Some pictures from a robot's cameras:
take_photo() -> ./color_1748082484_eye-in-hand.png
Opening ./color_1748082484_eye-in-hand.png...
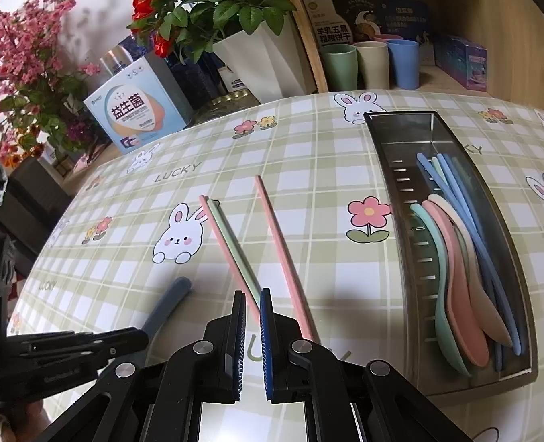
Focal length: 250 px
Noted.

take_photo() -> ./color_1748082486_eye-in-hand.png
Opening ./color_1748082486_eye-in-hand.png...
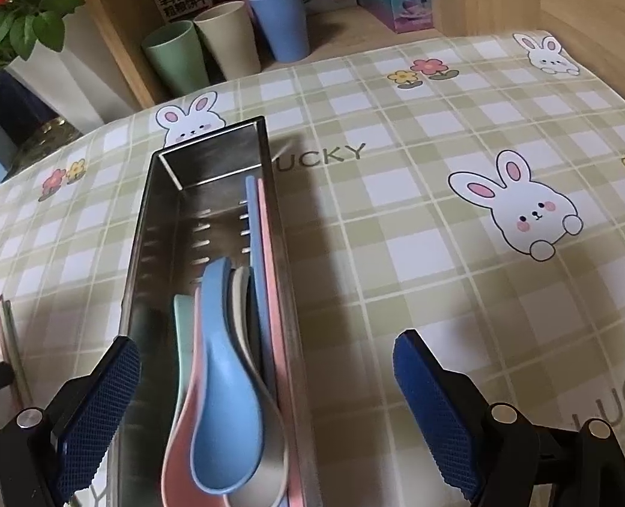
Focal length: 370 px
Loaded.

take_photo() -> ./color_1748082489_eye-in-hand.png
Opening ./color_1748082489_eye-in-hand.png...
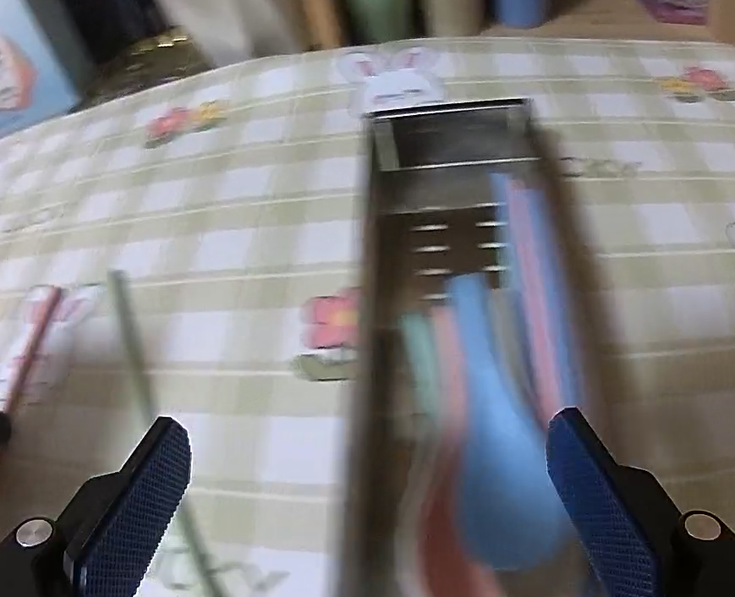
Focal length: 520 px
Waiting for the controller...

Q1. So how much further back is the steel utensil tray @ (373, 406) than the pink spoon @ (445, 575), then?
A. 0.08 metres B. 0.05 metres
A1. B. 0.05 metres

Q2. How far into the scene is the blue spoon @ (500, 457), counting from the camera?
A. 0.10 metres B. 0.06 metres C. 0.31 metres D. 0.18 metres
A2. D. 0.18 metres

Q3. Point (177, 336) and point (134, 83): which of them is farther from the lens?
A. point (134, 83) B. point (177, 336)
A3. A. point (134, 83)

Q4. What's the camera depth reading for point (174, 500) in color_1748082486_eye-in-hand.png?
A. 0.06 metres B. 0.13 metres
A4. B. 0.13 metres

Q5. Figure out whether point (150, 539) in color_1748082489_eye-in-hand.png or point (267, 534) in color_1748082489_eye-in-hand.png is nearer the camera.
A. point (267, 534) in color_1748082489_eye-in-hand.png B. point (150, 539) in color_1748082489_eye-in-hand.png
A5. B. point (150, 539) in color_1748082489_eye-in-hand.png

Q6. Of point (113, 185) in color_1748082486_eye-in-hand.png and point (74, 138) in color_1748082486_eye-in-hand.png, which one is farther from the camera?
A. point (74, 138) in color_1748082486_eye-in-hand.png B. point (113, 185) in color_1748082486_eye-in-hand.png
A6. A. point (74, 138) in color_1748082486_eye-in-hand.png

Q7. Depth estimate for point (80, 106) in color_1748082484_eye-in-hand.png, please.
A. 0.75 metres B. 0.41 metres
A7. A. 0.75 metres

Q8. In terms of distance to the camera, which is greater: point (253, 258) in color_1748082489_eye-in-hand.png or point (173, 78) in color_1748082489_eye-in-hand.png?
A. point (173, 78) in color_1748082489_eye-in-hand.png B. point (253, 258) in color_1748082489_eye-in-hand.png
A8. A. point (173, 78) in color_1748082489_eye-in-hand.png

